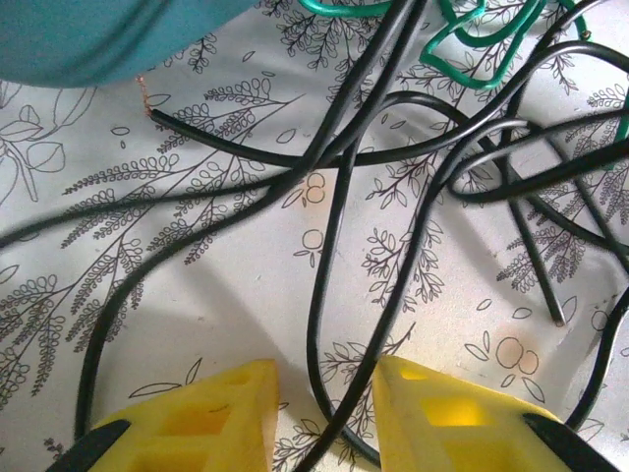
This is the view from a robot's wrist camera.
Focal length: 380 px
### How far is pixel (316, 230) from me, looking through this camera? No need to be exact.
~11 centimetres

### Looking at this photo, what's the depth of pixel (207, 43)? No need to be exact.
~11 centimetres

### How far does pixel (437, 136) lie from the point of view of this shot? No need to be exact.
~12 centimetres

